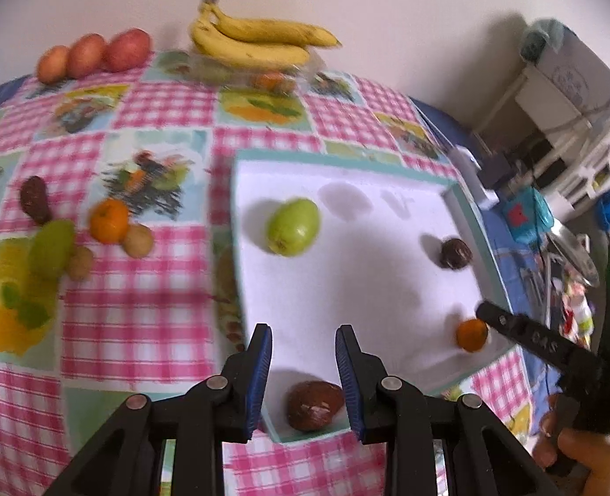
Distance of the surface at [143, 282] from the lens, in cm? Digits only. 17.6
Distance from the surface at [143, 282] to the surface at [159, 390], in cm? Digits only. 8.0
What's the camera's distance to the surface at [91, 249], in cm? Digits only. 17.0
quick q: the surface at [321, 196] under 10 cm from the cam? No
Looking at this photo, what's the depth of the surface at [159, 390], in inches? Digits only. 5.7
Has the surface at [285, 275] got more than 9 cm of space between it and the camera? Yes
